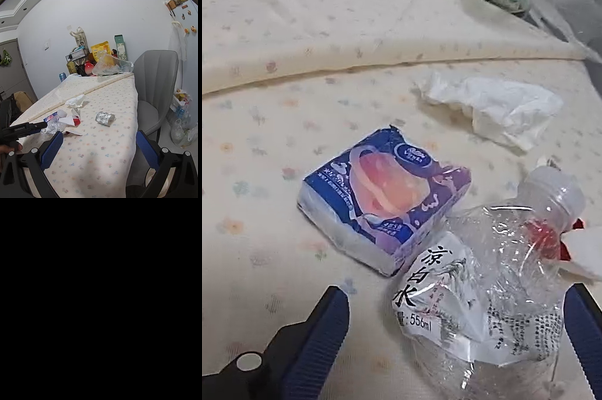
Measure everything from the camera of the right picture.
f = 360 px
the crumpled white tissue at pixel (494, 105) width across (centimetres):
4.1
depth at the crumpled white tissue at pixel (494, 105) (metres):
0.221
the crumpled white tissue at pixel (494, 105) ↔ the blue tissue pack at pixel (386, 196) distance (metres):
0.106
